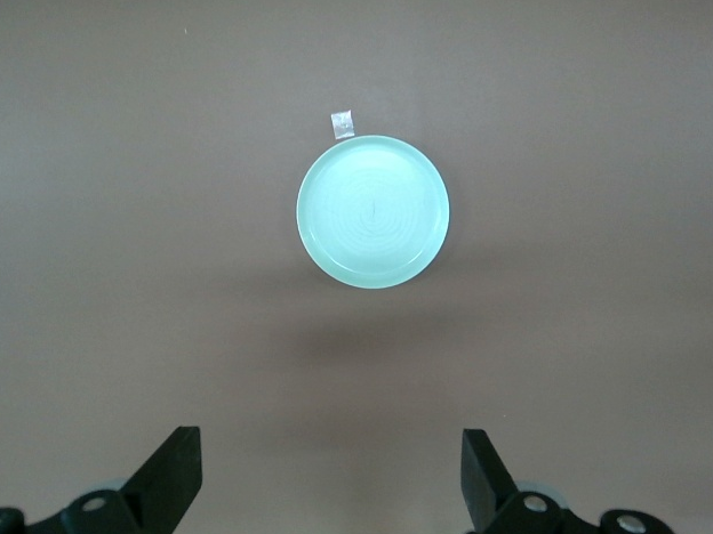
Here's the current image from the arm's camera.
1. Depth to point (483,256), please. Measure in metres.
0.557
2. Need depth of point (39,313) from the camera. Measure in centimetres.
58.4
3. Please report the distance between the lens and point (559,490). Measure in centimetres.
61.7
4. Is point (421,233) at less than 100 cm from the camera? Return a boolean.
True
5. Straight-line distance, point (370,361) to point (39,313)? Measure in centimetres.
44.3
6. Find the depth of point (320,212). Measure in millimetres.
548
